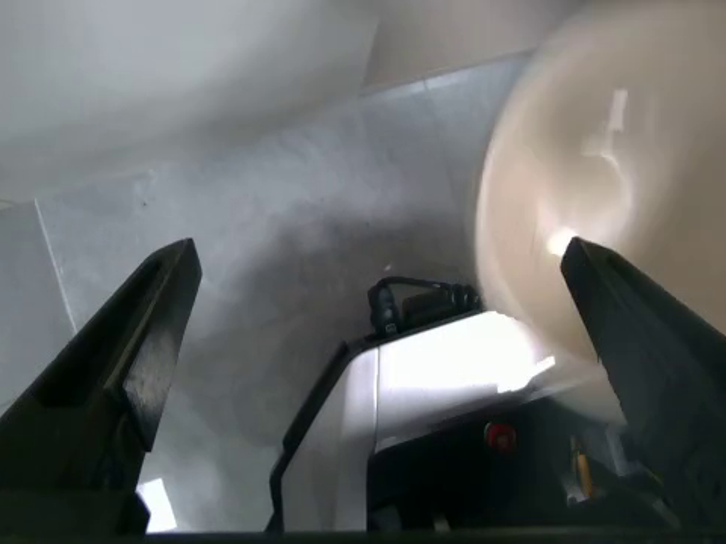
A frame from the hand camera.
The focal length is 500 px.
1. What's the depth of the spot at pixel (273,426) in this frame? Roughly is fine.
71 centimeters
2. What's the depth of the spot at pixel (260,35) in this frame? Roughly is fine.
30 centimeters
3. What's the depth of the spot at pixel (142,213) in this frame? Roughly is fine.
64 centimeters
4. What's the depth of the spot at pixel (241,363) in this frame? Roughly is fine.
69 centimeters
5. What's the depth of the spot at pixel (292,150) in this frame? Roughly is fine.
65 centimeters
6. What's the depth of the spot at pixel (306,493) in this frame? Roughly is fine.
45 centimeters
